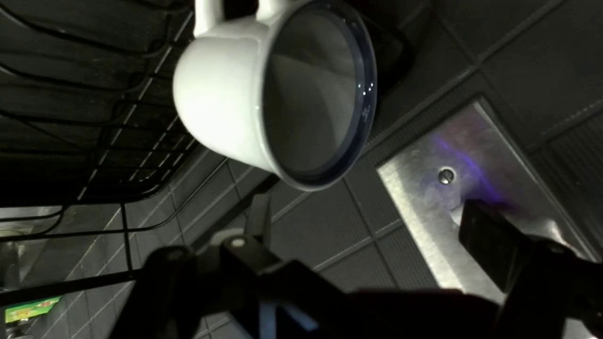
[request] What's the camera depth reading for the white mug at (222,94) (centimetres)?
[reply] 15.6 cm
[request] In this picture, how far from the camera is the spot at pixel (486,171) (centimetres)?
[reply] 16.3 cm
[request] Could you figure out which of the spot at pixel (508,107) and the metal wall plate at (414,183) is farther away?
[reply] the metal wall plate at (414,183)
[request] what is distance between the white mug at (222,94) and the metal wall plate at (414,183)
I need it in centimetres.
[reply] 10.9 cm
